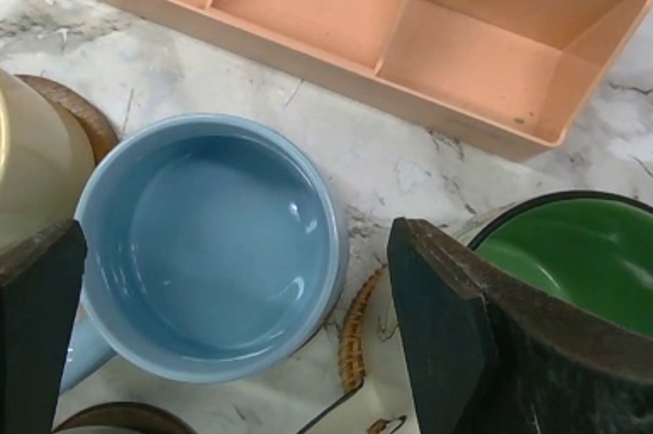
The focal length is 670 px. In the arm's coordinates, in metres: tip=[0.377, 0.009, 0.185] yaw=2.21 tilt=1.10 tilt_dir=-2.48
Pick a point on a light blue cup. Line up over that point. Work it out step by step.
Light blue cup: at (216, 229)
Where the gripper would land: (261, 265)
Gap right in the picture ≈ -0.021 m
Gap up in the picture ≈ 0.016 m
Picture right, in the arm's axes = (cos(yaw), sin(yaw)) = (cos(2.21), sin(2.21)) = (-0.597, 0.803)
Picture up, in the arm's axes = (-sin(yaw), cos(yaw)) = (-0.803, -0.597)
Move = gap right * picture right + gap up * picture up = -0.021 * (-0.597, 0.803) + 0.016 * (-0.803, -0.597) = (0.000, -0.026) m
New position = tip + move = (0.377, 0.009) + (0.000, -0.026) = (0.377, -0.017) m
Length of the move = sqrt(0.000^2 + (-0.026)^2) = 0.026 m
Lined up already (within 0.02 m)? 0.026 >= 0.02, so no
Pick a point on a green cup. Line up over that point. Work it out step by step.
Green cup: at (608, 255)
Where the gripper would land: (261, 265)
Gap right in the picture ≈ 0.126 m
Gap up in the picture ≈ -0.001 m
Picture right, in the arm's axes = (cos(yaw), sin(yaw)) = (cos(2.21), sin(2.21)) = (-0.597, 0.803)
Picture up, in the arm's axes = (-sin(yaw), cos(yaw)) = (-0.803, -0.597)
Move = gap right * picture right + gap up * picture up = 0.126 * (-0.597, 0.803) + (-0.001) * (-0.803, -0.597) = (-0.074, 0.102) m
New position = tip + move = (0.377, 0.009) + (-0.074, 0.102) = (0.303, 0.111) m
Length of the move = sqrt((-0.074)^2 + 0.102^2) = 0.126 m
Lined up already (within 0.02 m)? 0.126 >= 0.02, so no
